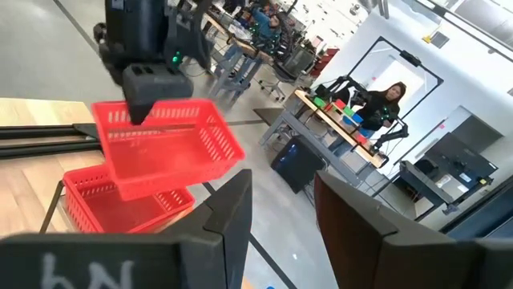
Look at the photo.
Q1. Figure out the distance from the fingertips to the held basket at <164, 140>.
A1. 28.7 cm away.

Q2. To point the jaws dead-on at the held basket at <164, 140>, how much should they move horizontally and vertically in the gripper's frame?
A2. Move 13.8 cm to the left and 6.6 cm down.

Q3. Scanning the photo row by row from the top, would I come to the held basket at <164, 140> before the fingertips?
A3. Yes.

